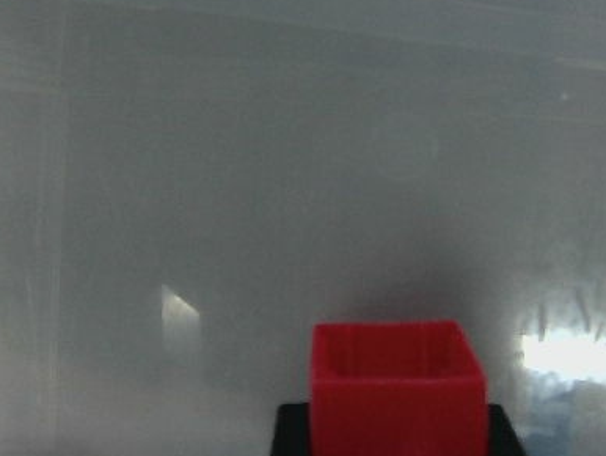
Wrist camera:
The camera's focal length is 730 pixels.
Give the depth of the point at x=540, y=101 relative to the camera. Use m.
0.157 m
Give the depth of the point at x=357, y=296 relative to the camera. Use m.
0.166 m
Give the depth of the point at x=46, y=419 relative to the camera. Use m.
0.172 m
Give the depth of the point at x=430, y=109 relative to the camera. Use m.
0.157 m
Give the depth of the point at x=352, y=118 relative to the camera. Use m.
0.158 m
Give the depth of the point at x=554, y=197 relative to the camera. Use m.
0.161 m
